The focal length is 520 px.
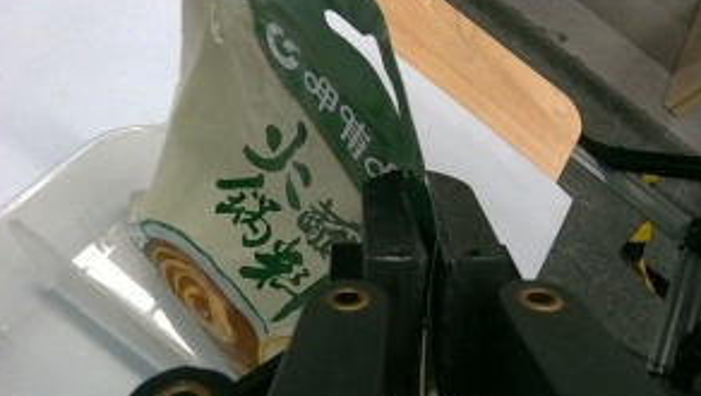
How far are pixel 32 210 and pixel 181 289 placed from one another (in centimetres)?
8.7

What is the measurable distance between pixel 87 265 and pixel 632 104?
137.6cm

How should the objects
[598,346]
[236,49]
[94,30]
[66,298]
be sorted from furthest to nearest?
[94,30] → [66,298] → [236,49] → [598,346]

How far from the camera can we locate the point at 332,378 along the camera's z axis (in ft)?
0.19

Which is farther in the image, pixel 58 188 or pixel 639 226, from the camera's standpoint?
pixel 639 226

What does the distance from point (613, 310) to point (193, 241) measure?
1.12 m

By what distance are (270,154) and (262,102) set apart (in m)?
0.01

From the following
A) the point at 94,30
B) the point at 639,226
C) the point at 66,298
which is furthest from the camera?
the point at 639,226

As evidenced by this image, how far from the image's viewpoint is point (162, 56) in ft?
0.87

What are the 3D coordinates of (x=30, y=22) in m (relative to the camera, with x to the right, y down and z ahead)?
(-0.154, -0.084, 0.251)

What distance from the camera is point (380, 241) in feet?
0.27

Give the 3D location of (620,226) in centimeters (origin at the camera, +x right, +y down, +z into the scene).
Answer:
(62.4, 6.6, 118.4)

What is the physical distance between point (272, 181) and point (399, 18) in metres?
0.24

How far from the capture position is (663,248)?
119.4 centimetres

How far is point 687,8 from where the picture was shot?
5.001 feet

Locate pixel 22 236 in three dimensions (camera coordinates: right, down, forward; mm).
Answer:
(-132, 15, 214)

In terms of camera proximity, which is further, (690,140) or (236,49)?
(690,140)

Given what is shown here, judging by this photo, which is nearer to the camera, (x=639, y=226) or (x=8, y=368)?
(x=8, y=368)

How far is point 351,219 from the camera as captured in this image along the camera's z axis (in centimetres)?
12.4

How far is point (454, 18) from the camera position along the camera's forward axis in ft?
1.21

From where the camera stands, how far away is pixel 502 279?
0.251 ft

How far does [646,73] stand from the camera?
1.35 metres

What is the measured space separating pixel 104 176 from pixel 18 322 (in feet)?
0.22
